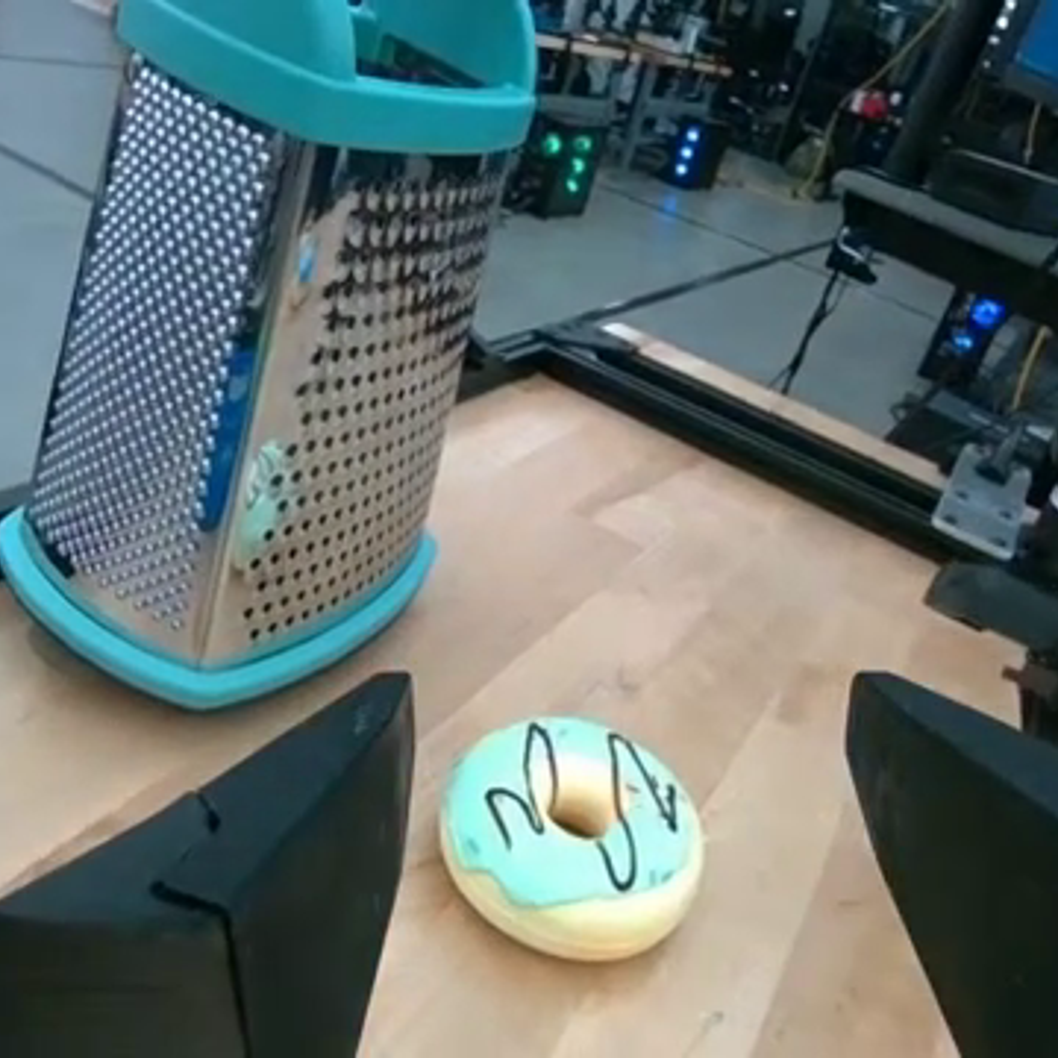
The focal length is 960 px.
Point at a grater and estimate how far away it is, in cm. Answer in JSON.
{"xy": [277, 351], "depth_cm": 25.5}
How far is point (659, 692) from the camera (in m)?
0.40
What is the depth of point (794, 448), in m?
0.64
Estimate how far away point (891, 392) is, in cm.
357.9
